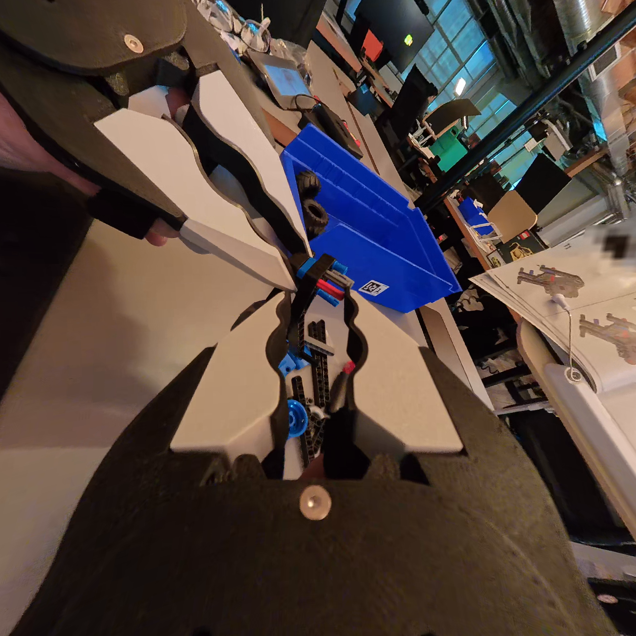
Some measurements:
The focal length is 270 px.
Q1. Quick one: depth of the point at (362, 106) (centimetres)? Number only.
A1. 111.5

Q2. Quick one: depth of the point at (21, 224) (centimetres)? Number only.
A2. 17.5

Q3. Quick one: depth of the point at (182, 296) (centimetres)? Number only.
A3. 24.1

